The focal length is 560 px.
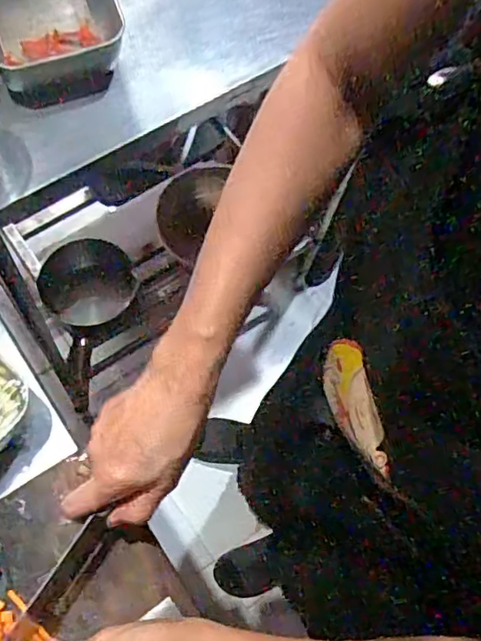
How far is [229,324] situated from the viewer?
0.370 meters

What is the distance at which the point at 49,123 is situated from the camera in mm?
644

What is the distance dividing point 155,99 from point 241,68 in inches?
4.19

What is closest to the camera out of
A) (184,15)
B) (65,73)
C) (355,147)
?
(355,147)

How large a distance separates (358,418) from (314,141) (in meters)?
0.172

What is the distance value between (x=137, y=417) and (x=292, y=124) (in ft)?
0.672

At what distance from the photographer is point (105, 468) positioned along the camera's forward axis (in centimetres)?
35.6

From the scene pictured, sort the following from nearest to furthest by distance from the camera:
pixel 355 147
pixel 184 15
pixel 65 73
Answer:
pixel 355 147, pixel 65 73, pixel 184 15

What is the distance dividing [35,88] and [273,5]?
1.001 feet

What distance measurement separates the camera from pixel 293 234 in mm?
386

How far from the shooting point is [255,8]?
0.749 meters

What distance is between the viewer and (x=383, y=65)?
0.358 metres

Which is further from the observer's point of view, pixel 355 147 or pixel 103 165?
pixel 103 165

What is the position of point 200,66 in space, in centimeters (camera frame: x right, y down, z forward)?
(-5.4, -27.5, 69.3)

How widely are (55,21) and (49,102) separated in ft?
0.319

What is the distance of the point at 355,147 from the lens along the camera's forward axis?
1.261 ft

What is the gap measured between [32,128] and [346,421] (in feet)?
1.575

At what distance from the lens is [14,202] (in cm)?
59.8

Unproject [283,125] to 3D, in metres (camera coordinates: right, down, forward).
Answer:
(0.022, -0.113, 0.379)

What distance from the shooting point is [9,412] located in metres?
0.437

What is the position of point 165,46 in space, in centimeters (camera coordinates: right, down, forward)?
(-9.4, -29.9, 69.4)

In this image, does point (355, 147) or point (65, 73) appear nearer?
point (355, 147)
